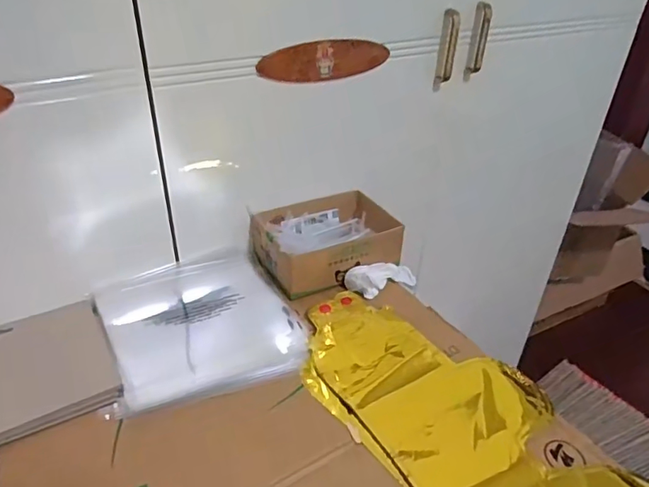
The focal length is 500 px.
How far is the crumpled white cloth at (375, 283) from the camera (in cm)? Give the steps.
Opposite edges: (344, 285), (414, 275)
Real size ~ 9.7 cm
Apparent size = sqrt((414 - 344)**2 + (285 - 275)**2) = 71 px
Distance from the camera = focal length * real size / apparent size = 500 * 9.7 / 71 = 68.3 cm
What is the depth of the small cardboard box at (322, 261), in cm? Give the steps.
Opposite edges: (258, 260), (403, 226)
Real size ~ 21.4 cm
Apparent size = sqrt((403 - 258)**2 + (260 - 226)**2) = 149 px
Distance from the camera = focal length * real size / apparent size = 500 * 21.4 / 149 = 71.8 cm
